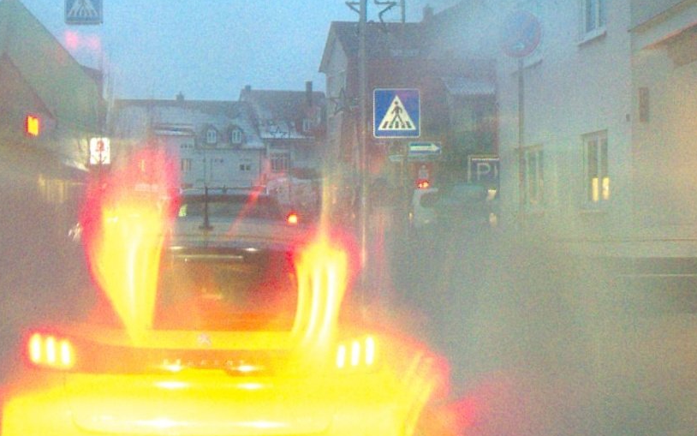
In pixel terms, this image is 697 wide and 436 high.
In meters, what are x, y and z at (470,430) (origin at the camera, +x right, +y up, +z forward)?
(0.81, -1.35, 9.30)

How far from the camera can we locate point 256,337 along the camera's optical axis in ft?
17.6

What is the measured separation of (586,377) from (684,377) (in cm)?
77

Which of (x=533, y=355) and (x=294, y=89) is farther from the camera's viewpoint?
(x=294, y=89)

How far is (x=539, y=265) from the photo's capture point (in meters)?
26.9

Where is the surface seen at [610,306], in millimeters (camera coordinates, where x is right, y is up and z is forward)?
(3615, -1161, 19466)

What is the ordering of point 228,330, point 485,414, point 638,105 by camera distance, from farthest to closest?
1. point 638,105
2. point 485,414
3. point 228,330

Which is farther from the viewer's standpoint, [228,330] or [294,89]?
[294,89]

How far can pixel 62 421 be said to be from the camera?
532 cm

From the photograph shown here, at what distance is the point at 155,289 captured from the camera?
551 cm

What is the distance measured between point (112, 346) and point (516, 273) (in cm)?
1966

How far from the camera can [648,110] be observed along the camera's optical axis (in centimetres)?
2168

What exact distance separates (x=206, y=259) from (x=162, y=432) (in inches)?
30.4

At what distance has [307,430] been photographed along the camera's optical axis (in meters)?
5.37

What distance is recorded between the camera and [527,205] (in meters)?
28.4

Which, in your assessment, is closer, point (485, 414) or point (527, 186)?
point (485, 414)

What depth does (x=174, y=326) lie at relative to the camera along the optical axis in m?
5.40

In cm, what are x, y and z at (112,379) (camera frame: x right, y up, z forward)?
(-91, -59, 528)

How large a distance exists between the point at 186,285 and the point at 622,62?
692 inches

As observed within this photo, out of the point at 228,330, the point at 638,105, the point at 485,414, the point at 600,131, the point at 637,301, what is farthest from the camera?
the point at 600,131

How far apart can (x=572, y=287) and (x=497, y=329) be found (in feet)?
20.7

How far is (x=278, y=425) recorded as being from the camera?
5333 mm

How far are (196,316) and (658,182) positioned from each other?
56.4 ft
